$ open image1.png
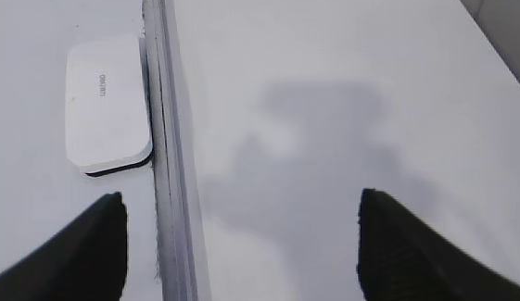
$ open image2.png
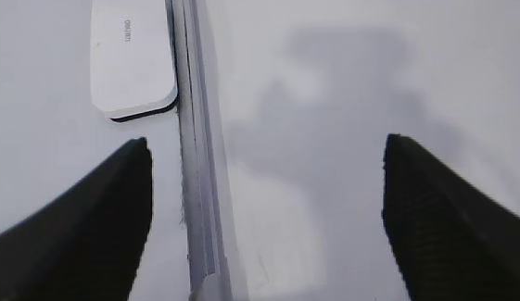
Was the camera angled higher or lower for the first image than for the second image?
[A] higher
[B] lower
[A]
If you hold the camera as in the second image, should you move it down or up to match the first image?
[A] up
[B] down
[A]
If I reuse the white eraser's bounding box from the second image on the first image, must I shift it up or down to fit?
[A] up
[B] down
[B]
